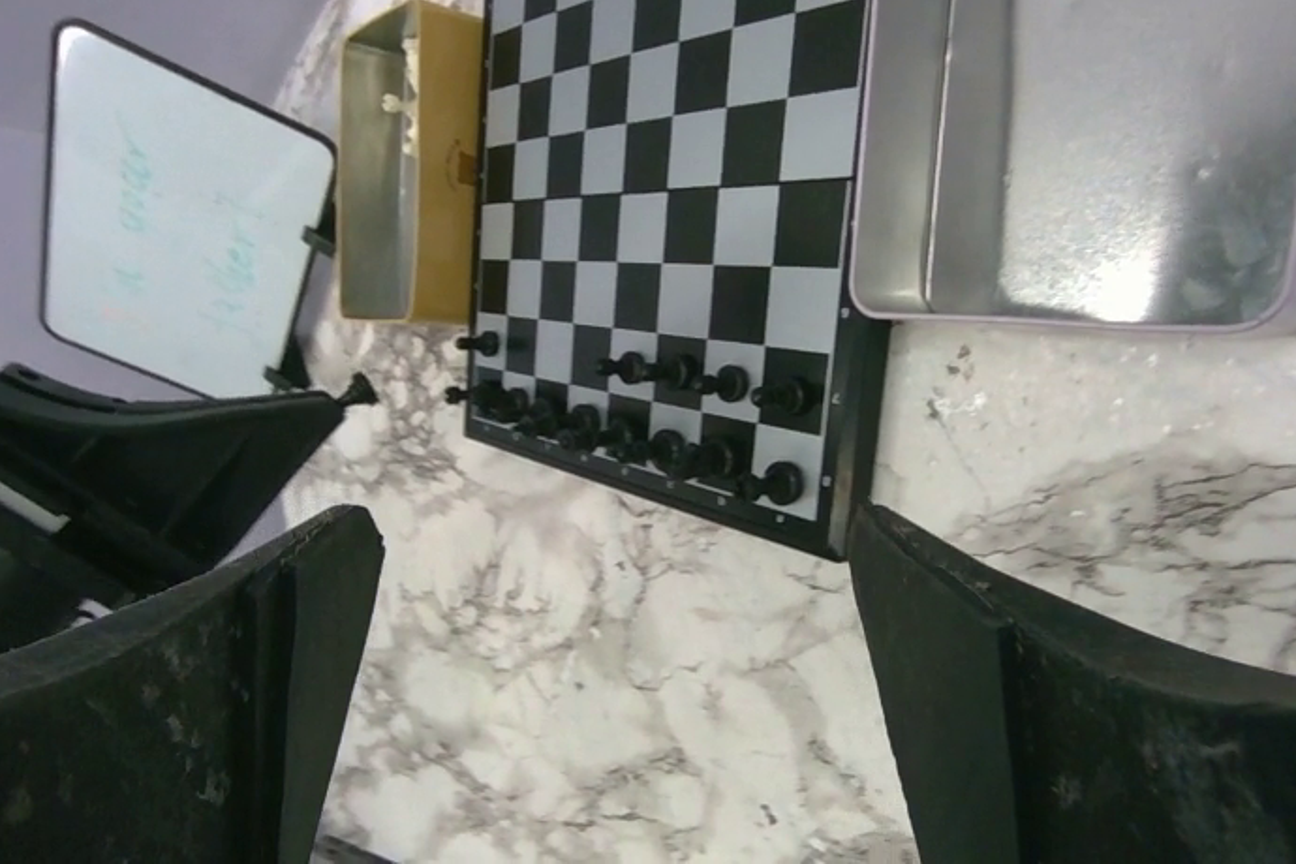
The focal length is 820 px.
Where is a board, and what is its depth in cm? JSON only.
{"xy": [188, 179], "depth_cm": 63.3}
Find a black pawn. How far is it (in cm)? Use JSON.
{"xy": [483, 342], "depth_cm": 47.6}
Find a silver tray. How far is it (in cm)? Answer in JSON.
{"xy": [1112, 121], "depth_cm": 24.3}
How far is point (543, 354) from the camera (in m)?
0.442
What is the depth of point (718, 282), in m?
0.345
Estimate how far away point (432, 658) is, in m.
0.591
